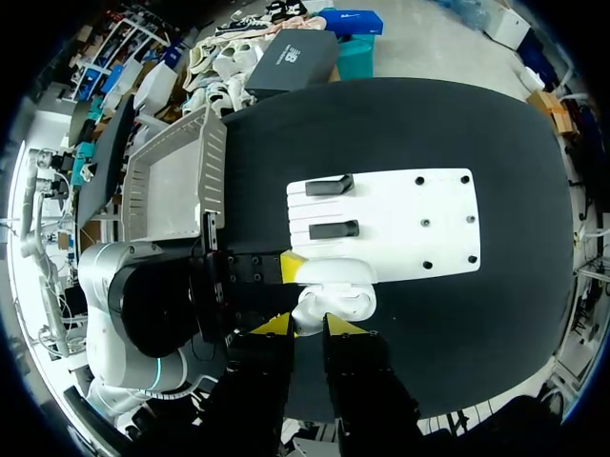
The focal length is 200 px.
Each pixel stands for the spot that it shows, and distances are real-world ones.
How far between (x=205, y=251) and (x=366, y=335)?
12.8 cm

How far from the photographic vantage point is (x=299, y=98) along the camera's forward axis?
30.4cm

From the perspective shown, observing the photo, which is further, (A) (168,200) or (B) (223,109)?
(B) (223,109)

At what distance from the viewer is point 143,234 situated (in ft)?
1.385

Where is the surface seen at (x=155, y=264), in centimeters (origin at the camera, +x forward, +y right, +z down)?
(10.8, -10.6, 1.7)

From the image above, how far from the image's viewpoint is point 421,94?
0.799 ft

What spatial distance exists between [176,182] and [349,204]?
1.309 ft

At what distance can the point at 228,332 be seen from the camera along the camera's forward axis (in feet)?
0.474

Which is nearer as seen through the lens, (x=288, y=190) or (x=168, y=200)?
(x=288, y=190)

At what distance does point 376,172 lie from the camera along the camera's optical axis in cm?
26.9

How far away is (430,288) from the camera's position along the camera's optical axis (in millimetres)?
259

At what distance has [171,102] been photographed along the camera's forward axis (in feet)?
3.179

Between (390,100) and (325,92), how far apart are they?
0.379 ft

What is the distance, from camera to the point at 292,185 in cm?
30.3

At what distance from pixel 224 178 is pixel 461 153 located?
425mm

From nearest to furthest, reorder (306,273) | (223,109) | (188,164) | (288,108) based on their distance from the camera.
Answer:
(306,273)
(288,108)
(188,164)
(223,109)

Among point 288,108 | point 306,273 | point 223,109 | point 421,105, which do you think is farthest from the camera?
point 223,109

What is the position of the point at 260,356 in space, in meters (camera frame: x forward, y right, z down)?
(0.073, -0.021, 0.050)

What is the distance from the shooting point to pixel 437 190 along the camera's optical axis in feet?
0.801

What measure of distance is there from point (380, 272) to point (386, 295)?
0.130ft

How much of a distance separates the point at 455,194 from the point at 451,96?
0.200m

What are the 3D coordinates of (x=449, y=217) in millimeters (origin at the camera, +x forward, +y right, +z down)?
(241, 204, -32)

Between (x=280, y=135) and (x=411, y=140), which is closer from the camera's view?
(x=411, y=140)
